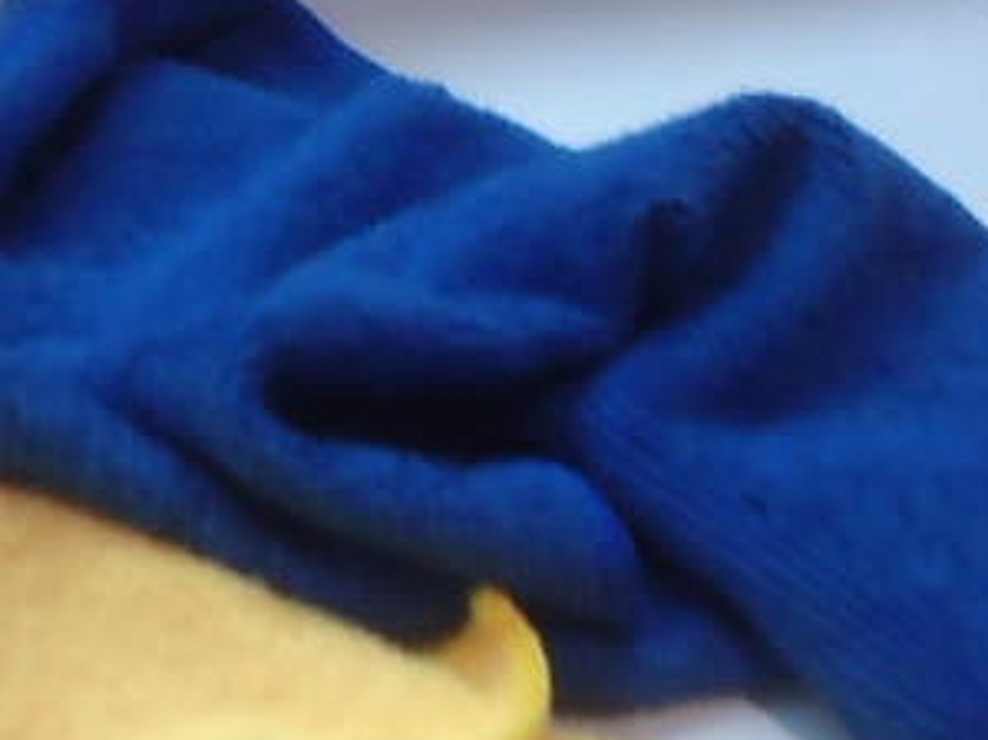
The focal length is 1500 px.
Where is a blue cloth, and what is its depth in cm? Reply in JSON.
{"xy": [705, 384], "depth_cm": 19.9}
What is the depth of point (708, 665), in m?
0.192
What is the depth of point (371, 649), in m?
0.170
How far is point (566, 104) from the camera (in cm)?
30.6
